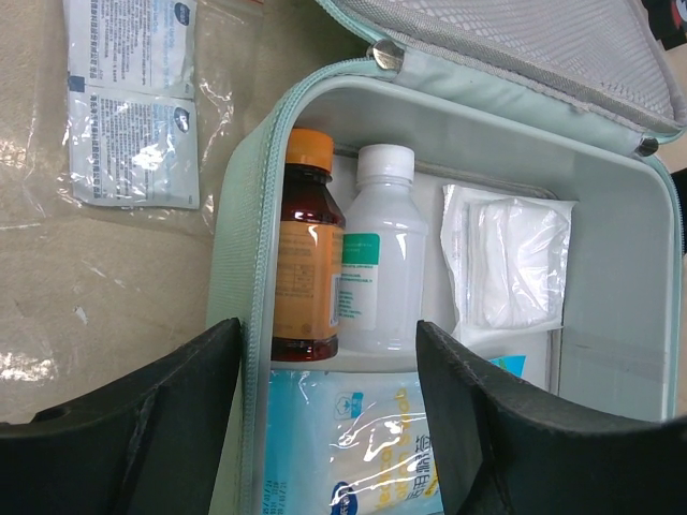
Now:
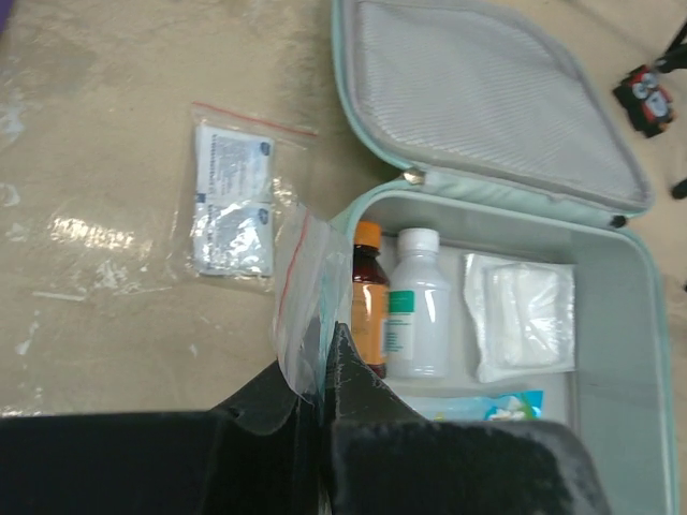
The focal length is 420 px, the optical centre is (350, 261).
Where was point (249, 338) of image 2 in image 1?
[167, 296]
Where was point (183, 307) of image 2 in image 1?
[60, 253]
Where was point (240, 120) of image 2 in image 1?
out of view
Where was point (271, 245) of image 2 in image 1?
[195, 163]
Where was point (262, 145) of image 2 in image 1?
[177, 7]
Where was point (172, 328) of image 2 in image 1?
[44, 285]
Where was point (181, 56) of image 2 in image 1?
out of view
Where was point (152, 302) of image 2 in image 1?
[7, 246]
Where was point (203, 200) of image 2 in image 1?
[81, 87]
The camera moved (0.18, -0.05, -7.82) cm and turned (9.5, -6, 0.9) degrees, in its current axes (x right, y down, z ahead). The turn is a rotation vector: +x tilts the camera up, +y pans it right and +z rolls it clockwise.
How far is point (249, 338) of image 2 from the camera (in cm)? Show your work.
In image 1: (167, 296)
Lens distortion: small
Without the rotation = (167, 296) rotated by (-9.5, 6, -0.9) degrees = (214, 368)
Parallax in x = 214 − 249 = -35 px
Pixels from centre = 214 − 350 = -136 px
Depth = (focal length × move right − pixels from centre × move ahead) / parallax = (420 × 0.18 − (-136) × (-7.82)) / (-35) = (75.6 − 1063.52) / (-35) = -987.92 / (-35) = 28.2 cm
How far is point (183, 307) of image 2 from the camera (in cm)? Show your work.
In image 1: (60, 253)
Lens distortion: small
Without the rotation = (60, 253) rotated by (-9.5, 6, -0.9) degrees = (119, 325)
Parallax in x = 119 − 183 = -64 px
Pixels from centre = 119 − 350 = -231 px
Depth = (focal length × move right − pixels from centre × move ahead) / parallax = (420 × 0.18 − (-231) × (-7.82)) / (-64) = (75.6 − 1806.42) / (-64) = -1730.82 / (-64) = 27.0 cm
